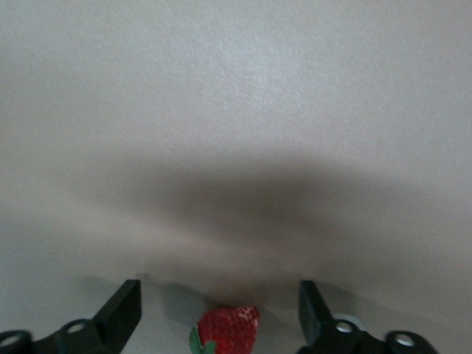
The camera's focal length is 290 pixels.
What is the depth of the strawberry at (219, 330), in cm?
14.3
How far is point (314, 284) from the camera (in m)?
0.148
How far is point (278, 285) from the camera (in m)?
0.150
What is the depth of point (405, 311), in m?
0.148
